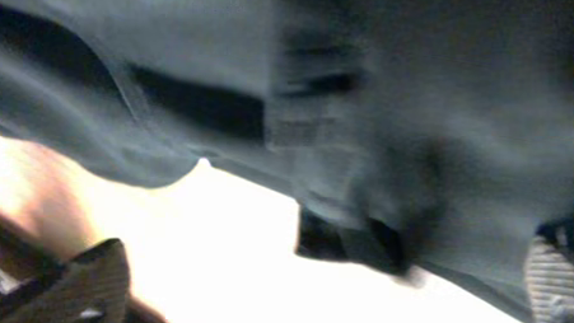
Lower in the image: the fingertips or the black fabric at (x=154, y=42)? The fingertips are lower in the image.
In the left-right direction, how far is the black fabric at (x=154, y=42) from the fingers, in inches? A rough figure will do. Something like 2 inches left.
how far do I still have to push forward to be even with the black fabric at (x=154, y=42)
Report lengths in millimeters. Looks like 69 millimeters.
